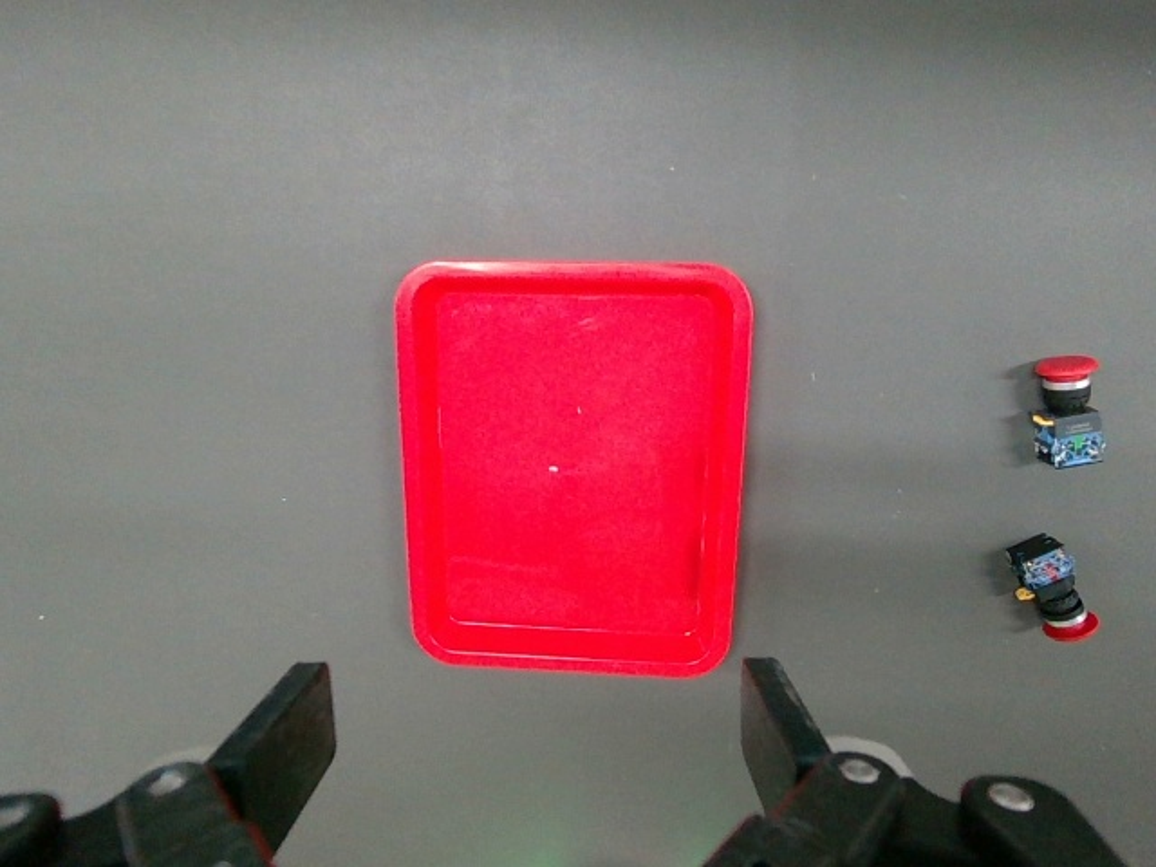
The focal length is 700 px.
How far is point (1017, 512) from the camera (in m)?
0.553
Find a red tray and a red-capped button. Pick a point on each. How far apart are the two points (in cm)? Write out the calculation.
Red tray: at (575, 389), depth ≈ 55.7 cm
Red-capped button: at (1061, 369), depth ≈ 49.9 cm
Difference in the image plane ≈ 35.0 cm
Depth difference = 55.7 - 49.9 = 5.8 cm
Total distance = sqrt(difference in the image plane^2 + depth difference^2) = sqrt(35.0^2 + 5.8^2) = 35.5 cm
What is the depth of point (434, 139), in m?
0.521
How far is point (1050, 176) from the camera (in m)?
0.492
